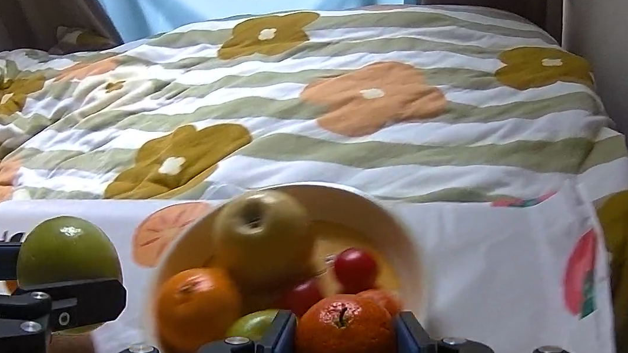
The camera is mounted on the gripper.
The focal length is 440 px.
Is it the bowl located at (347, 218) or the green apple located at (262, 234) that's farther from the camera?
A. the bowl B. the green apple
A.
How far away does the large orange located at (196, 306) sit from the point where this was shot?
A. 21.1 in B. 10.0 in
B.
Would a 6.7 in slot accommodate the green apple located at (262, 234) widthwise?
A. No B. Yes
B.
